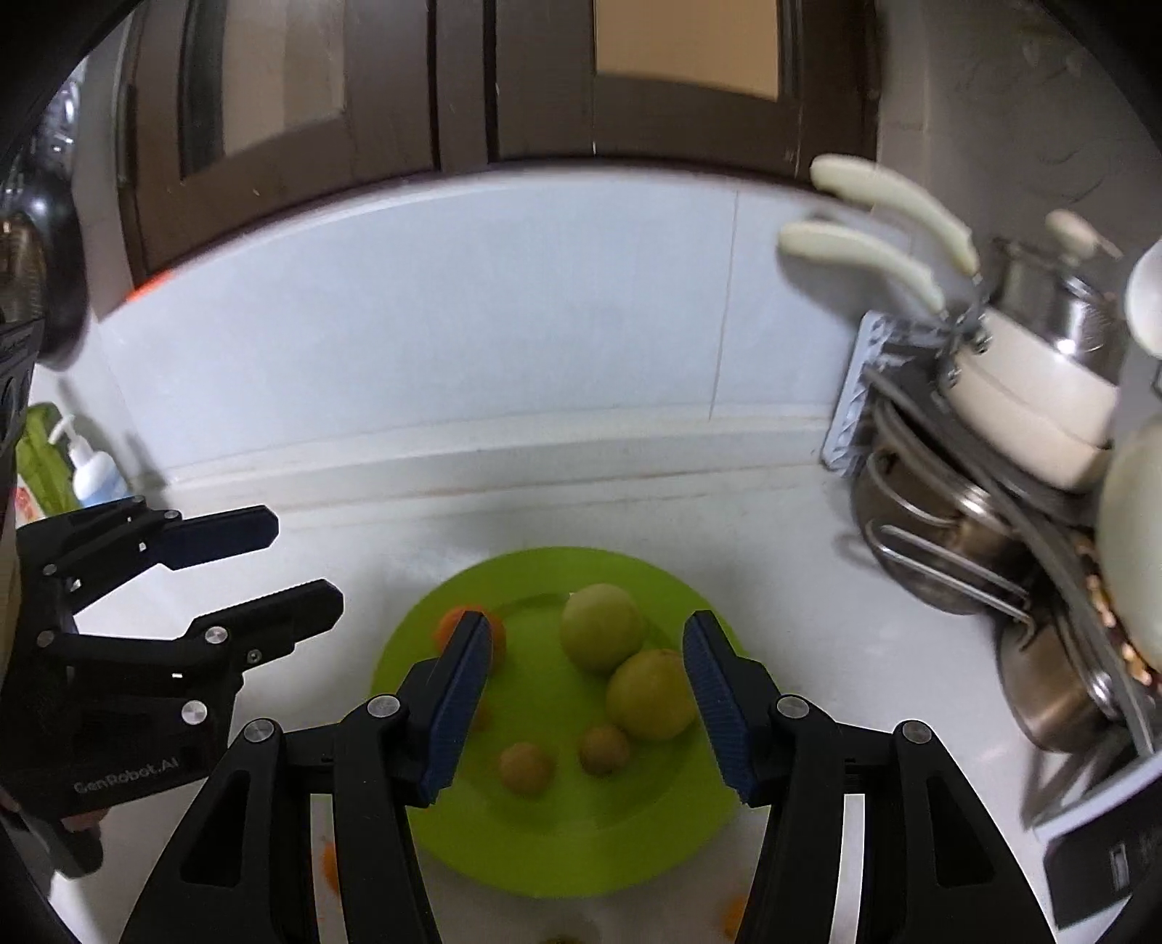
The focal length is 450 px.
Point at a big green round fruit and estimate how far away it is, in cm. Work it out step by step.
Location: (603, 624)
Opposite edges: (565, 652), (633, 601)
Size in pixels = sqrt((633 - 565)^2 + (652 - 601)^2) = 85 px
Physical size: about 4.8 cm
Distance from the camera = focal length * physical size / size in pixels = 450 * 4.8 / 85 = 25.4 cm
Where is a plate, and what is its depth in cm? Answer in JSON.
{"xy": [590, 837], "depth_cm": 17.6}
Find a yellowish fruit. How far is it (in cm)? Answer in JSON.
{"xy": [647, 696], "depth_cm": 20.5}
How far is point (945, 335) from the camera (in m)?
0.301
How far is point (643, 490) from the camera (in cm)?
39.1
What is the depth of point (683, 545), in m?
0.341
